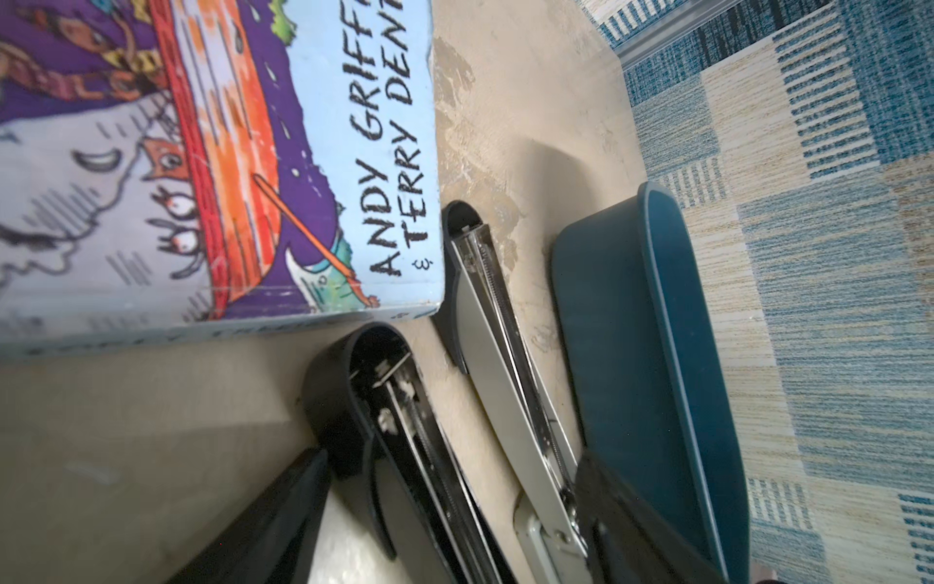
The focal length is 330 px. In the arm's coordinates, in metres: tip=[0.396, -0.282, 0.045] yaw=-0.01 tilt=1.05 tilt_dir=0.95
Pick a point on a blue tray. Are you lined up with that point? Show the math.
Blue tray: pixel (650, 392)
Going straight down, the gripper lands at: (437, 468)
Gap right in the picture ~ 0.137 m
Gap up in the picture ~ 0.020 m
Picture right, in the arm's axes = (cos(yaw), sin(yaw)) = (cos(-0.01), sin(-0.01)) = (1.000, -0.010)
Picture up, in the arm's axes = (-sin(yaw), cos(yaw)) = (0.010, 1.000)
Move = gap right * picture right + gap up * picture up = 0.137 * (1.000, -0.010) + 0.020 * (0.010, 1.000) = (0.137, 0.019) m
Goal = tip + move = (0.396, -0.282) + (0.137, 0.019) = (0.533, -0.263) m
Distance to move = sqrt(0.137**2 + 0.019**2) = 0.138 m
Lined up (within 0.02 m)? 0.138 >= 0.02, so no
